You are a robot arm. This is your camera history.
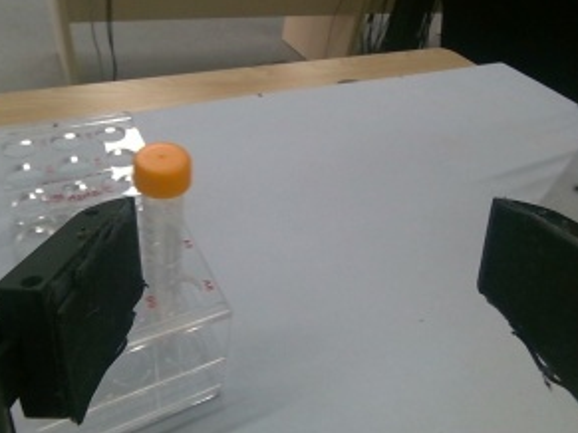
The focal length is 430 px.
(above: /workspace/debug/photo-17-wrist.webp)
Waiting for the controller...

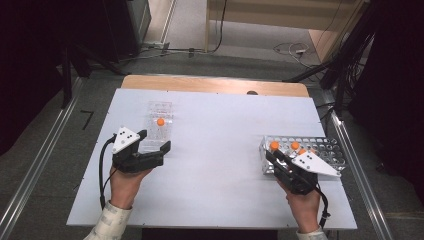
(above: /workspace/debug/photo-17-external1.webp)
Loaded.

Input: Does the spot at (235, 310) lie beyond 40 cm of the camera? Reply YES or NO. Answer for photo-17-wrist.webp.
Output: NO
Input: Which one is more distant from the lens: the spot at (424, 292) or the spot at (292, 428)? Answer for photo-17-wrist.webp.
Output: The spot at (424, 292), it's more distant.
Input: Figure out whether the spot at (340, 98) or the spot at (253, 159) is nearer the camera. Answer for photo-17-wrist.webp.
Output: The spot at (253, 159) is in front.
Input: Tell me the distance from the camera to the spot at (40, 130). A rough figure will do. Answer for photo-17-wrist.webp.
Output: Looks like 24 cm.
